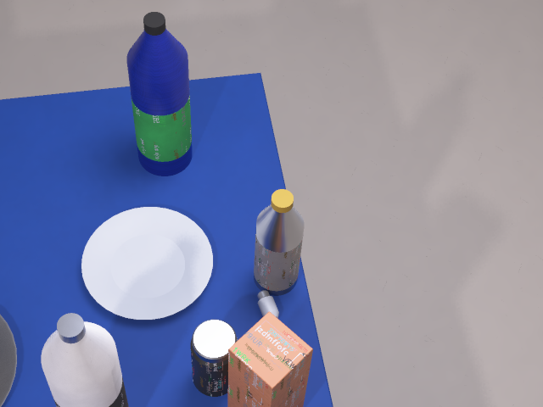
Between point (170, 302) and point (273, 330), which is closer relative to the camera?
point (273, 330)

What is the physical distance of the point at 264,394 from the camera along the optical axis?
1.21 m

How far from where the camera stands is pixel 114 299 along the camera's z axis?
144.6 centimetres

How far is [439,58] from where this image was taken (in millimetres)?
2692

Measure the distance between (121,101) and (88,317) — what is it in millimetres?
410

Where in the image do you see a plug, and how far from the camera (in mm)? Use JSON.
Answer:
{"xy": [267, 303], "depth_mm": 1439}

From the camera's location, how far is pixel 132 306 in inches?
56.76

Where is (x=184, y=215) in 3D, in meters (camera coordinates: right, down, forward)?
(-0.135, 0.019, 1.526)

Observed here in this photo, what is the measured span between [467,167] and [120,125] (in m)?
1.13

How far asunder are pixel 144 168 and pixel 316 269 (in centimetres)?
80.9

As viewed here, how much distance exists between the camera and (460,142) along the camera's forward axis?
2.53 meters

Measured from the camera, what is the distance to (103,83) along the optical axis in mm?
2594

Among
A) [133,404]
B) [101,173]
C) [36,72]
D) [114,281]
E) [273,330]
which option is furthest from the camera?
[36,72]

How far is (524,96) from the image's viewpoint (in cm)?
262.8

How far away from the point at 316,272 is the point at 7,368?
104.5cm

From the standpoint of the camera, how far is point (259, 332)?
1212mm

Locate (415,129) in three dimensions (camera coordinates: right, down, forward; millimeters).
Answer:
(372, -192, 2551)
